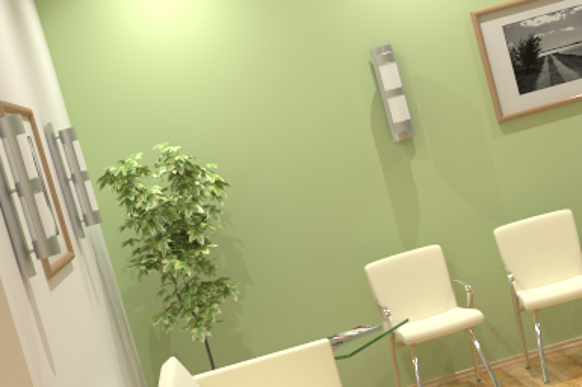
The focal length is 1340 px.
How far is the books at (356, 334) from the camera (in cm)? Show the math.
Edges: (330, 344), (378, 324)
Physical size ≈ 28.5 cm
Apparent size = √((378 − 330)² + (344 − 324)²) = 52 px
Distance = focal length × physical size / apparent size = 1340 × 28.5 / 52 = 734.4 cm
